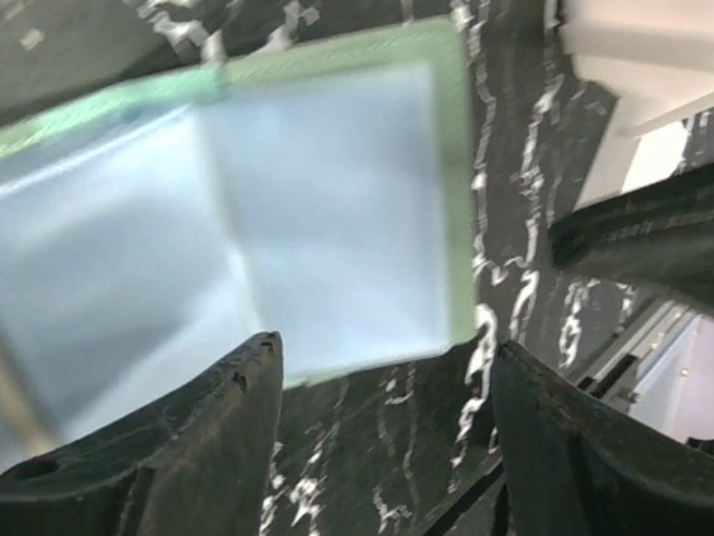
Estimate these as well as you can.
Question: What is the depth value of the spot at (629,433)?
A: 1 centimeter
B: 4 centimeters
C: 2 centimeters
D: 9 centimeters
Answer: D

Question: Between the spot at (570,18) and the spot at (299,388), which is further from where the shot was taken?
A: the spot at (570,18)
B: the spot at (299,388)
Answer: A

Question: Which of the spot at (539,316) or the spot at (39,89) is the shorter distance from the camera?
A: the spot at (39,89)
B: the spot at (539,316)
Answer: A

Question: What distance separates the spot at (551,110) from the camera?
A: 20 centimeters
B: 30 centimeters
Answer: B

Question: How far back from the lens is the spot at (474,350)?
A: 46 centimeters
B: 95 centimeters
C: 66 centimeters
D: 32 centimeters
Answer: D

